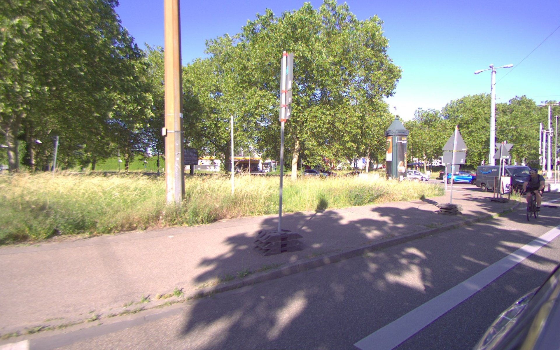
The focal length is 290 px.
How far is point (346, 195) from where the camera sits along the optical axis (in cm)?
1163

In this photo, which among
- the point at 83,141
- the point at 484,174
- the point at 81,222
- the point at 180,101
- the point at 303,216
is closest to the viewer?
the point at 81,222

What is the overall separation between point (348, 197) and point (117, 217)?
8.20m

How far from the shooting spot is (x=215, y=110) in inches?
1190

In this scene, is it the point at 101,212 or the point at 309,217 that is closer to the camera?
the point at 101,212

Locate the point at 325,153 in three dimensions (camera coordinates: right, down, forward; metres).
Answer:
(4.48, -1.59, 26.40)

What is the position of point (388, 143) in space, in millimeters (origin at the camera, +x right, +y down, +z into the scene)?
(8224, -1988, 21259)

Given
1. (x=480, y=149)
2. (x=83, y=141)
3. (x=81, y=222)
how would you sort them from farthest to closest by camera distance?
(x=480, y=149)
(x=83, y=141)
(x=81, y=222)

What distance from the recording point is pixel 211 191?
340 inches

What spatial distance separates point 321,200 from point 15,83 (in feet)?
43.7

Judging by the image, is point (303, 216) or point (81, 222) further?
point (303, 216)

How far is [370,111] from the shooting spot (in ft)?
92.8

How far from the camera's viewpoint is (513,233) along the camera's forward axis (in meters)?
7.24

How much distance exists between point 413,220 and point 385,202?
390 centimetres

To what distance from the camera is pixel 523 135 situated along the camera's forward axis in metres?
61.1

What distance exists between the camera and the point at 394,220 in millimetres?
8146

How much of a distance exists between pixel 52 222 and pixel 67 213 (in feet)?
1.03

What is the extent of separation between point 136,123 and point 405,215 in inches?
594

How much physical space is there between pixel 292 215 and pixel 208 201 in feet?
8.01

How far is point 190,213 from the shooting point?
707 cm

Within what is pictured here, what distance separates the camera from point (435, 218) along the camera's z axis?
28.6ft

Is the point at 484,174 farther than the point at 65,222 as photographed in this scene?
Yes

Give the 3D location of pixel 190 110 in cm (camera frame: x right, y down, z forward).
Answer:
(-925, -635, 3136)
